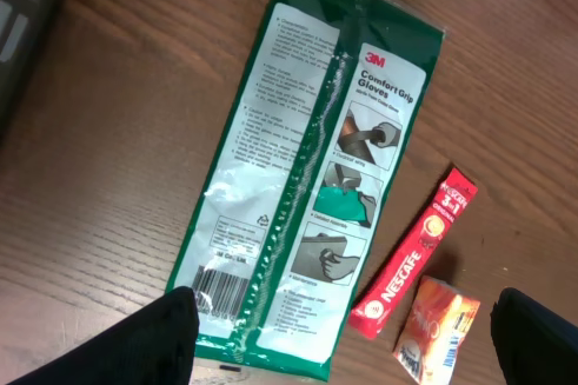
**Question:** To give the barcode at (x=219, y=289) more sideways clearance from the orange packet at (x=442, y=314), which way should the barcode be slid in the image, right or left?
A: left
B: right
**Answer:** A

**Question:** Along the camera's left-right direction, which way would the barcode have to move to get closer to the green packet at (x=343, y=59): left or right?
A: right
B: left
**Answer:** A

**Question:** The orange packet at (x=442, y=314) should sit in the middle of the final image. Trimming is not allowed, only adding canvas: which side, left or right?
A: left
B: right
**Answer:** B

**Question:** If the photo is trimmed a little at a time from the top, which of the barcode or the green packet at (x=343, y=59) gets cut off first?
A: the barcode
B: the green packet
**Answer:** B

